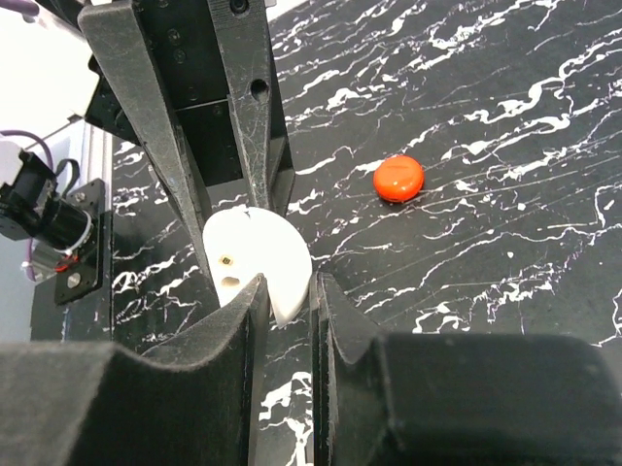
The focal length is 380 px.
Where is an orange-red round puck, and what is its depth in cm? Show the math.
Pixel: (398, 177)
Edge pixels: (380, 197), (416, 161)
Size in pixels = √((416 - 380)² + (197 - 161)²) = 51 px
True size ≈ 4.9 cm
Distance from the camera = focal length · true size / size in pixels = 380 · 4.9 / 51 = 36.5 cm
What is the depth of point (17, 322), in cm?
50.0
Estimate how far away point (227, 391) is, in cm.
5.3
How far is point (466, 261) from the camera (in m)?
0.33
